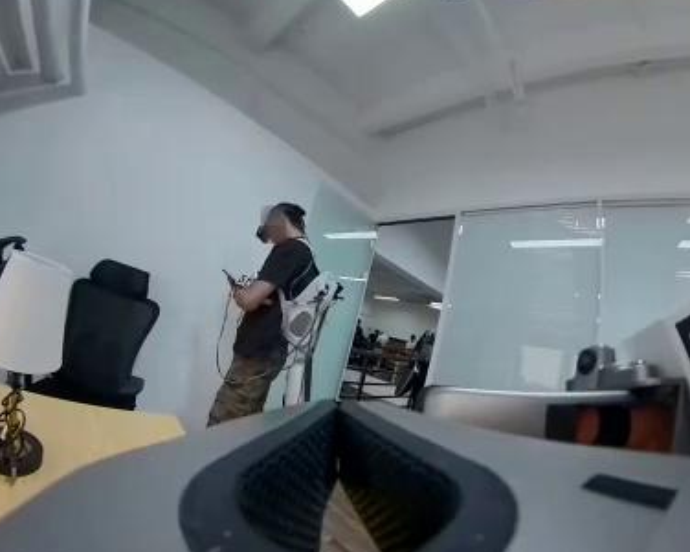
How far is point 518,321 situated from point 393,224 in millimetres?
1497

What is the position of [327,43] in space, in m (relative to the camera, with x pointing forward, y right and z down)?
(1.944, -0.125, -2.003)

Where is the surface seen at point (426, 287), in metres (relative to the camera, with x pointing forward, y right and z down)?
(3.818, 1.144, 0.157)

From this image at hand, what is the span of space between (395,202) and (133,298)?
234.1cm

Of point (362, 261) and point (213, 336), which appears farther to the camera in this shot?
point (362, 261)

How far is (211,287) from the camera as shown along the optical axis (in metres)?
1.73

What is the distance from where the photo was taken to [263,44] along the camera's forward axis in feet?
6.03

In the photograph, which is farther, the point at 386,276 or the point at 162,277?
the point at 386,276

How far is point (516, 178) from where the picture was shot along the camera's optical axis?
1948 millimetres

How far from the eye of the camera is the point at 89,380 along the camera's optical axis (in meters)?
1.05

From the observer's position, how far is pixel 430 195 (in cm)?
244.9

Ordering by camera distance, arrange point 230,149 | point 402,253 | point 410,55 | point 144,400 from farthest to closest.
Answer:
1. point 402,253
2. point 410,55
3. point 230,149
4. point 144,400

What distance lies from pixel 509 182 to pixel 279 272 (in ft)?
6.33

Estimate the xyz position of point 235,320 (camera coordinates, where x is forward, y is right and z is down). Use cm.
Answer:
(185.4, -76.6, 31.5)

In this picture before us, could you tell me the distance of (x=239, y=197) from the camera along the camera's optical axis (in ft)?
6.02

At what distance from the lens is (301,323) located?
1220 millimetres

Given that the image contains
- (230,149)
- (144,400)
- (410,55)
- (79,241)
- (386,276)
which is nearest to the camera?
(79,241)

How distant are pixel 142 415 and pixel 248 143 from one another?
1864 mm

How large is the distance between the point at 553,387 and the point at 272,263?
1827 mm

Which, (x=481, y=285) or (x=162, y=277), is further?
(x=481, y=285)

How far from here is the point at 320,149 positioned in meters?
2.37

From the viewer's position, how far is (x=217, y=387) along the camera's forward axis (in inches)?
68.98

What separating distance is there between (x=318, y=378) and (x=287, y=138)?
2.11 metres
